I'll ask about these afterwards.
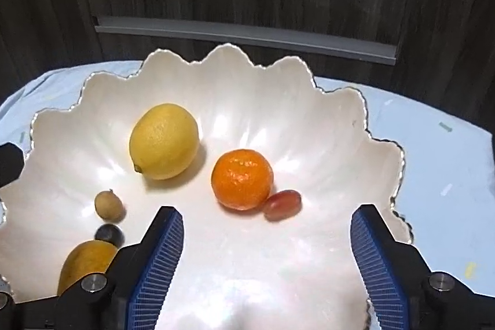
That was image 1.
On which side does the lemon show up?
left
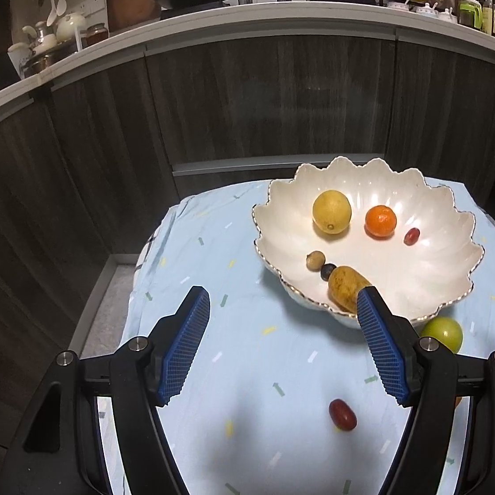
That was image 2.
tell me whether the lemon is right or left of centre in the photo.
right
